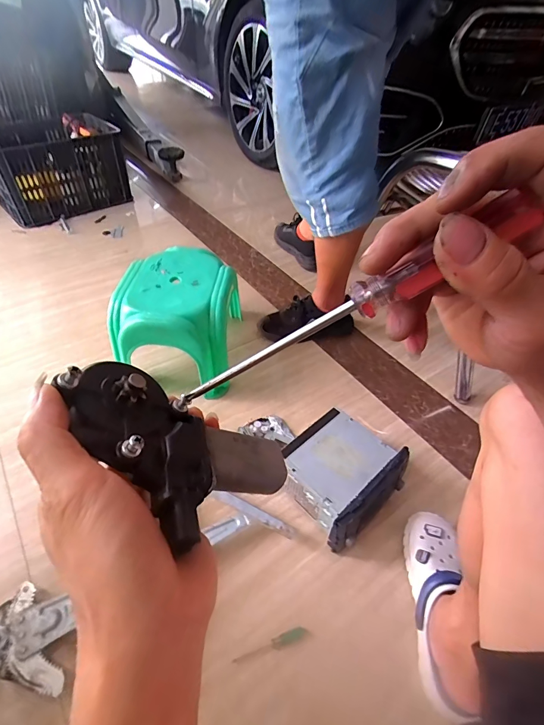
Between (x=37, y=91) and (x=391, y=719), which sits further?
(x=37, y=91)

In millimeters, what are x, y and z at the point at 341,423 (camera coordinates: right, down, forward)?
(143, 125, 752)

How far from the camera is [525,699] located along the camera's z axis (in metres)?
0.336

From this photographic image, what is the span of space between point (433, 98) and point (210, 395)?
50.37 inches

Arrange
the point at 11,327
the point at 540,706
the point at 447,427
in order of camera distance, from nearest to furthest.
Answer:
the point at 540,706, the point at 447,427, the point at 11,327

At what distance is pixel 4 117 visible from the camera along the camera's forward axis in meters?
1.471

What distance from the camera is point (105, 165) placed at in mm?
1410

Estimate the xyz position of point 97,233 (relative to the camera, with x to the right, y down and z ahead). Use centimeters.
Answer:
(-65.7, -48.6, 138.5)

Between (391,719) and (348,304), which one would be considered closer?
(348,304)

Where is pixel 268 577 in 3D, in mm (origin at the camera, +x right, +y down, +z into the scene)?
(-6, 382, 652)

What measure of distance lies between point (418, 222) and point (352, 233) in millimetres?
692

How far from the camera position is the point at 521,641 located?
34.4cm

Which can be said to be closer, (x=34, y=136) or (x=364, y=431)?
(x=364, y=431)

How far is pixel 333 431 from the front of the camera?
0.735 m

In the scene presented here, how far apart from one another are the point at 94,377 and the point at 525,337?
22.0 cm

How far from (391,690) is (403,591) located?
13.9 centimetres

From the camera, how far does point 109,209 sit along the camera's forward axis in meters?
1.517

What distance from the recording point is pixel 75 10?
1.475 m

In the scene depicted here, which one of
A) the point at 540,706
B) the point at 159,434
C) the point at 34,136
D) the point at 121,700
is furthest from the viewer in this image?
the point at 34,136

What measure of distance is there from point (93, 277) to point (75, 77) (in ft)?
3.560

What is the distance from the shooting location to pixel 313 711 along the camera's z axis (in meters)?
0.548

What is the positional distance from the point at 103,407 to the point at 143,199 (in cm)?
160.2

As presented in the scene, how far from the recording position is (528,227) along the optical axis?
0.154 m
